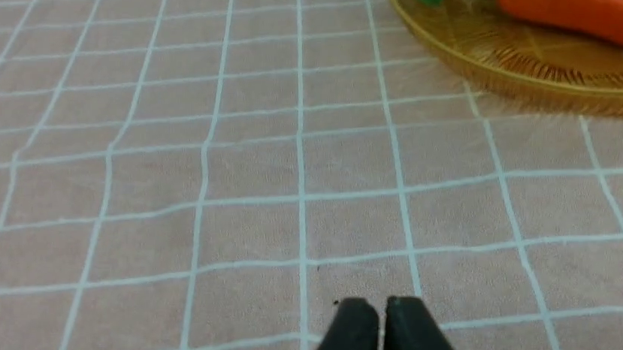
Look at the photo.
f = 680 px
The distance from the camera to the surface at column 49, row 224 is 0.32 meters.
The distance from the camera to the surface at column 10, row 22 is 0.47 meters.
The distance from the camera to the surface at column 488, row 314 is 0.26 meters.
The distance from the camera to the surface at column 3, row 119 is 0.39 meters.
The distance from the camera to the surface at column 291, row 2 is 0.45 meters.
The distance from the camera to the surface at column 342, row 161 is 0.33 meters.
